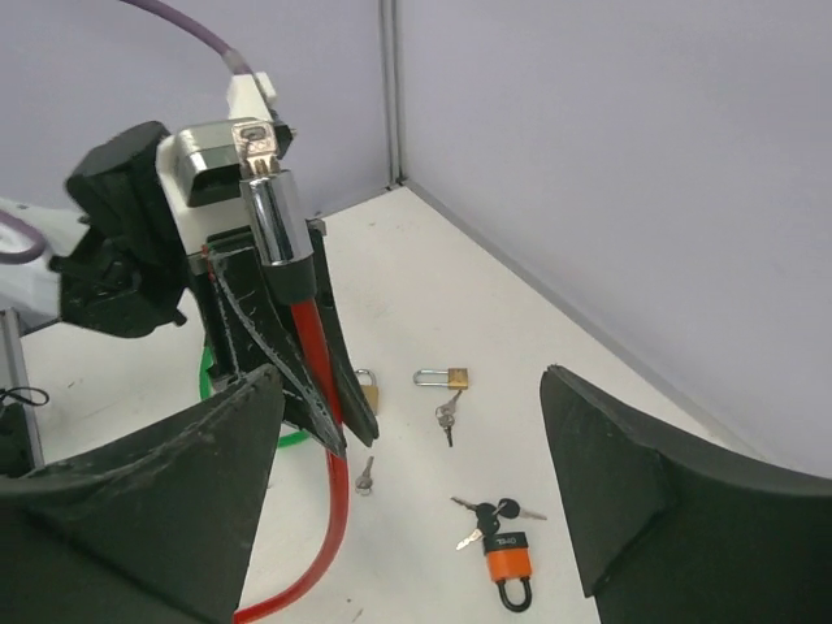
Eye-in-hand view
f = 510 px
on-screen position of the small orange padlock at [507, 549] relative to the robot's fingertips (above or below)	Below.
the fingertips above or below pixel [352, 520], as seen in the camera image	Above.
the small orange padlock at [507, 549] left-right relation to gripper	Right.
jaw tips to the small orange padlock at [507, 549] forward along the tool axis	6.2 centimeters.
